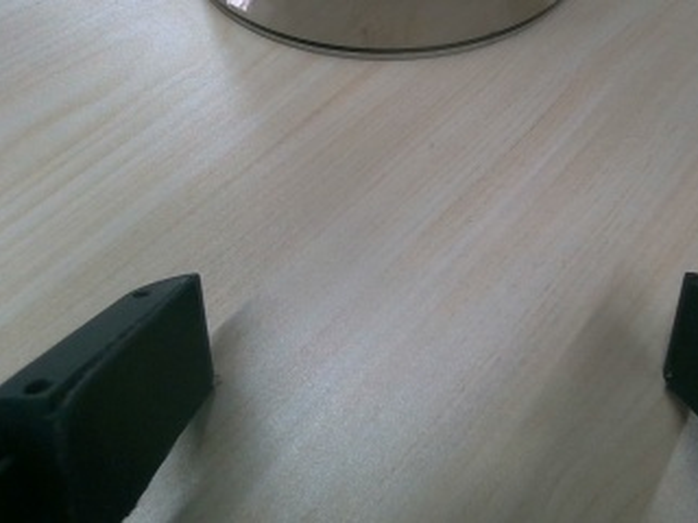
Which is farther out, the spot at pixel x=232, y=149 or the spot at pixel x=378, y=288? spot at pixel x=232, y=149
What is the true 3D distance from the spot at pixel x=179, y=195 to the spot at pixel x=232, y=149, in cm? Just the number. 1.8
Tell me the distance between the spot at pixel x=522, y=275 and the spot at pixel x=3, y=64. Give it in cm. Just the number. 15.8
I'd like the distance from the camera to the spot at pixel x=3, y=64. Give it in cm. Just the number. 14.6
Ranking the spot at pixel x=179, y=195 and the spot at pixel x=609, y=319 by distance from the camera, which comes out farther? spot at pixel x=179, y=195
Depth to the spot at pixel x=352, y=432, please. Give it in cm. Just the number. 9.4
